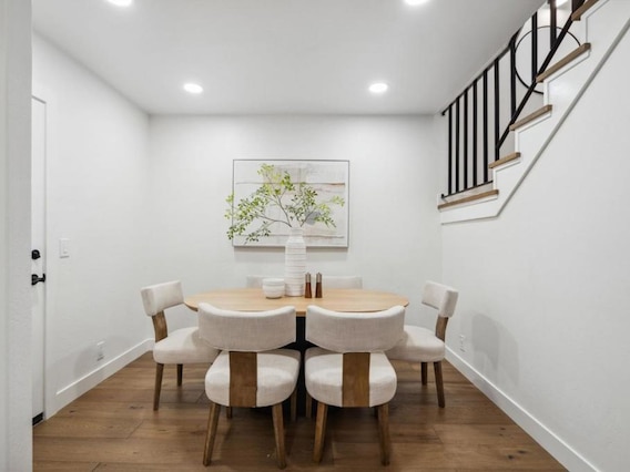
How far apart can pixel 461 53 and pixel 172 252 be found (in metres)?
3.18

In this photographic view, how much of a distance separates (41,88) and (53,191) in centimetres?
66

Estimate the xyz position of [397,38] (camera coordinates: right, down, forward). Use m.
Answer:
(0.54, -1.30, 2.18)

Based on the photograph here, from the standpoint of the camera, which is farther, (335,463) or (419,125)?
(419,125)

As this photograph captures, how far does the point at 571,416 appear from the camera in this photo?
167 cm

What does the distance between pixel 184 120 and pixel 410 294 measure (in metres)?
3.06

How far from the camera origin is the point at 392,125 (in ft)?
11.6

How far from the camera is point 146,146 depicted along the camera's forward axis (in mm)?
3494

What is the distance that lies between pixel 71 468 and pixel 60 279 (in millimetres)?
1203

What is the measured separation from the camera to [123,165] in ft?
10.0

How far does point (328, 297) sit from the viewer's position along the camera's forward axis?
239 centimetres

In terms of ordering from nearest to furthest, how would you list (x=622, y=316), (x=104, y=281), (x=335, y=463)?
(x=622, y=316) < (x=335, y=463) < (x=104, y=281)

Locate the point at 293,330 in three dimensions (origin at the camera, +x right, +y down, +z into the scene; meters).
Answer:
(-0.11, 0.48, 1.68)

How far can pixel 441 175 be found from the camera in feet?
11.5

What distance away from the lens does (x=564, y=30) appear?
1802 millimetres

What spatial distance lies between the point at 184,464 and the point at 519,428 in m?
1.97

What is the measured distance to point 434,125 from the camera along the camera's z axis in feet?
11.6

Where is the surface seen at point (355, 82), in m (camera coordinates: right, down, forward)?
(0.34, -1.29, 2.78)

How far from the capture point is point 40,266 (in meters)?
2.15

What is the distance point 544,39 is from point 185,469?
11.7 ft

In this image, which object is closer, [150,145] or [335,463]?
[335,463]

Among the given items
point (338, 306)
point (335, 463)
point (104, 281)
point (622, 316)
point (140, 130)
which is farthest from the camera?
point (140, 130)

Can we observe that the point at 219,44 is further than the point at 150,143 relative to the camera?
No
